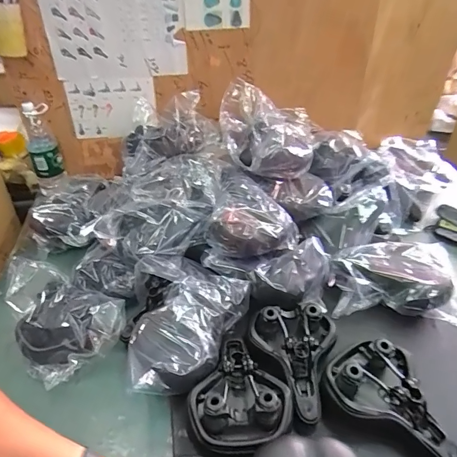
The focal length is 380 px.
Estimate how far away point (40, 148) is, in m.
1.247
